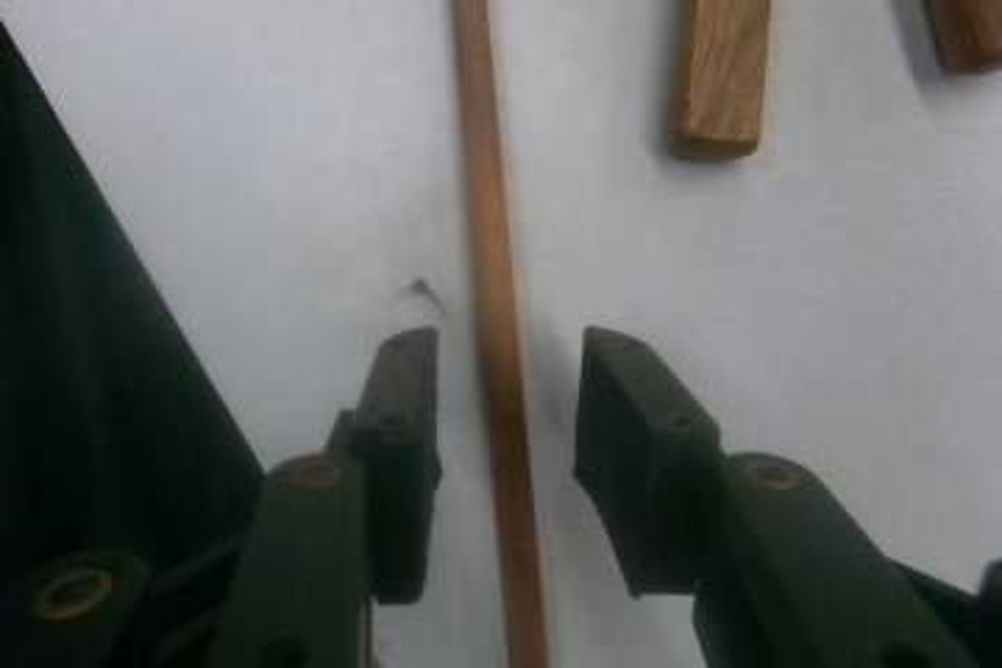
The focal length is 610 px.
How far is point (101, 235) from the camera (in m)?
0.150
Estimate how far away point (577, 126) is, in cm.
11.7
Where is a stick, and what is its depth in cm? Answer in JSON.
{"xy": [516, 460], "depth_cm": 11.9}
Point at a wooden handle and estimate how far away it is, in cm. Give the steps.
Pixel: (725, 32)
Edges: (680, 74), (763, 82)
Apparent span = √((763 − 680)² + (82 − 74)²) = 83 px
Actual span ≈ 1.4 cm
Distance = focal length × actual span ÷ apparent span = 610 × 1.4 ÷ 83 = 10.3 cm
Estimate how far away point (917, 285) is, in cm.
11.8
